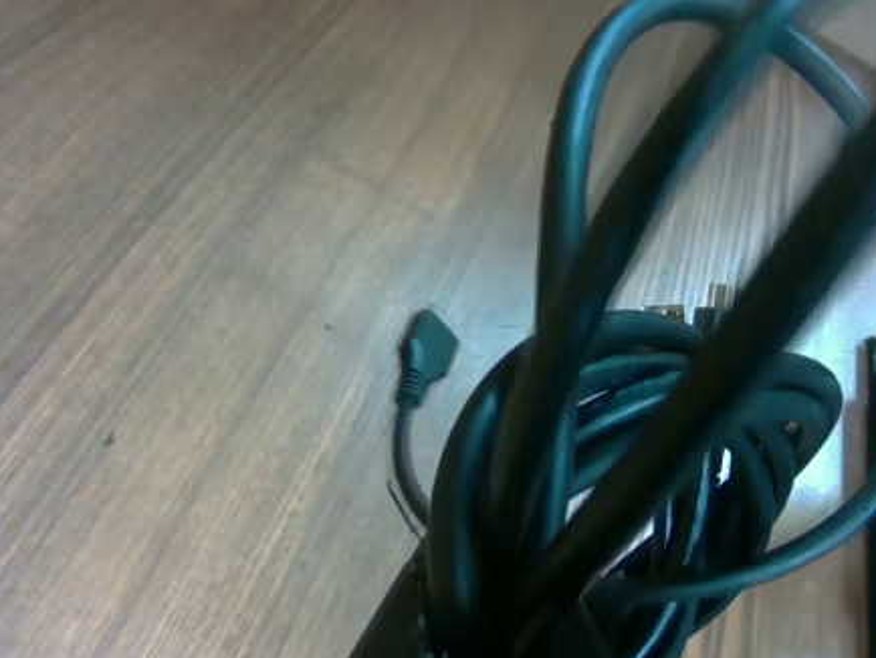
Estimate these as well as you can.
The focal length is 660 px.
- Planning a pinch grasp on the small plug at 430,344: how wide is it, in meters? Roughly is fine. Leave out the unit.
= 0.03
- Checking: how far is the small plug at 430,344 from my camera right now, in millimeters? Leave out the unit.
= 396
